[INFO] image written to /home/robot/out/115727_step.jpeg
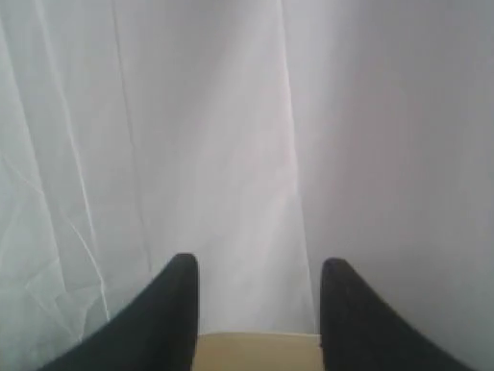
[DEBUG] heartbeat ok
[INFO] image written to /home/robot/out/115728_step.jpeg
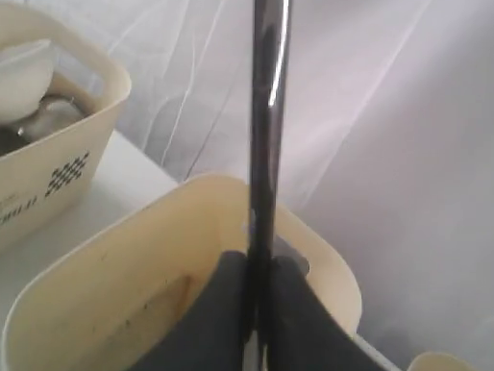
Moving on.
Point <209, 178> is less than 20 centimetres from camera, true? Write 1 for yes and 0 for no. 0
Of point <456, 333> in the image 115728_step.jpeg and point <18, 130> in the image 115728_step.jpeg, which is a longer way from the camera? point <456, 333> in the image 115728_step.jpeg
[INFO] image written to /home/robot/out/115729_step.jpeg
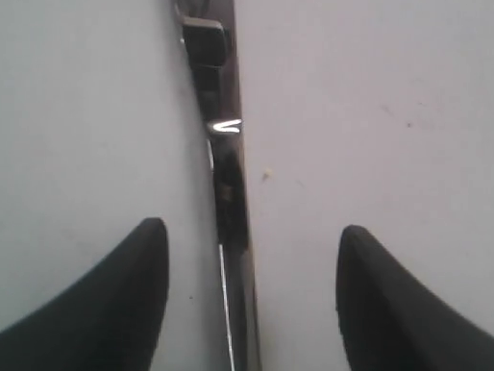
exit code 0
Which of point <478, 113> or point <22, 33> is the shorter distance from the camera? point <22, 33>
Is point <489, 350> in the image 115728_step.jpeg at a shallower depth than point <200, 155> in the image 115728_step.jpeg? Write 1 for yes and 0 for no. 1
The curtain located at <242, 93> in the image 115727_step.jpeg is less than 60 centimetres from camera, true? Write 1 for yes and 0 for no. 1
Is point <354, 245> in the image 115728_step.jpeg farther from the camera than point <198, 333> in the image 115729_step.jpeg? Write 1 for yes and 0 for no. 1
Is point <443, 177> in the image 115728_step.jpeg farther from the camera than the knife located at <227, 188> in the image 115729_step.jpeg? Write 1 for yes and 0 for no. 1
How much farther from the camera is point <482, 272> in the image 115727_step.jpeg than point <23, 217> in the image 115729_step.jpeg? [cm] 26.6 centimetres
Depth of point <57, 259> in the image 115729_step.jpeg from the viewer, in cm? 14.6 centimetres
